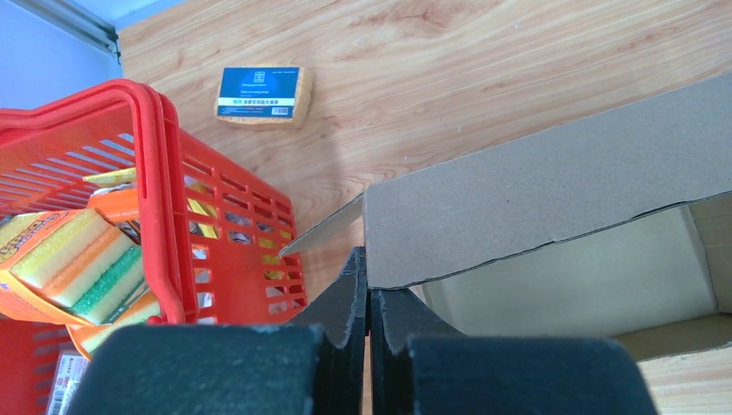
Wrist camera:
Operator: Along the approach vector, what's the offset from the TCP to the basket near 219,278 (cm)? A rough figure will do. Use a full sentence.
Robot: The axial distance from the jaws to the basket near 219,278 is 4 centimetres.
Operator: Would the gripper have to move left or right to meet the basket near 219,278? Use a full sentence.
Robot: The basket near 219,278 is positioned to the gripper's left.
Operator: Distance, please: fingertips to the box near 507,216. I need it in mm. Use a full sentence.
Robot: Measured from the fingertips, the box near 507,216 is 61 millimetres away.
